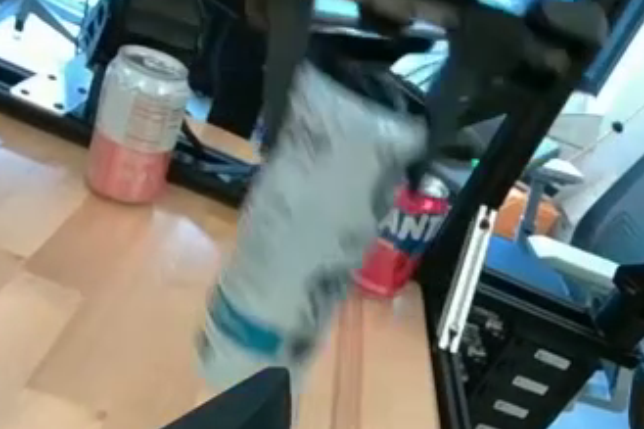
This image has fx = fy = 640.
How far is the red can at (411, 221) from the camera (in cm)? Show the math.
Physical size ≈ 12.5 cm
Endpoints: (371, 294), (435, 179)
Size in the image = √((435 − 371)² + (294 − 179)²) = 132 px
Depth = focal length × physical size ÷ size in the image = 640 × 12.5 ÷ 132 = 60.6 cm
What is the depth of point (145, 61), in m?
0.51
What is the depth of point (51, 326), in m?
0.41
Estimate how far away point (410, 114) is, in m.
0.25
